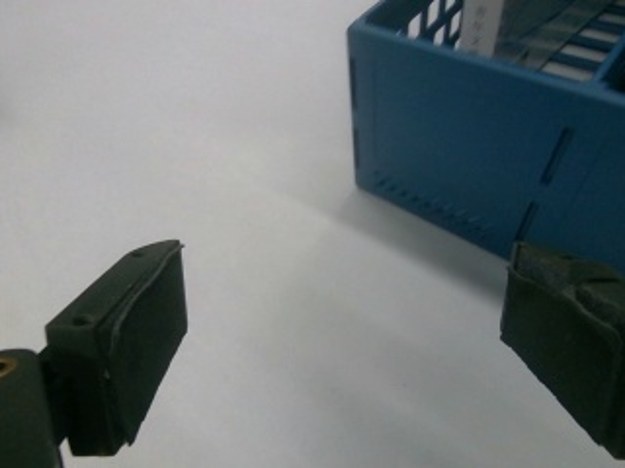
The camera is 17.4 cm above the table.
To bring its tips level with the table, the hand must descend 7.8 cm.
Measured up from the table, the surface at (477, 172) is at 4.5 cm.
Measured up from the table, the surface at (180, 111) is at 0.0 cm.
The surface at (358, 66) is 7.4 cm above the table.
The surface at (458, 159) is 4.8 cm above the table.
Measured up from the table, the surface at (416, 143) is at 4.6 cm.
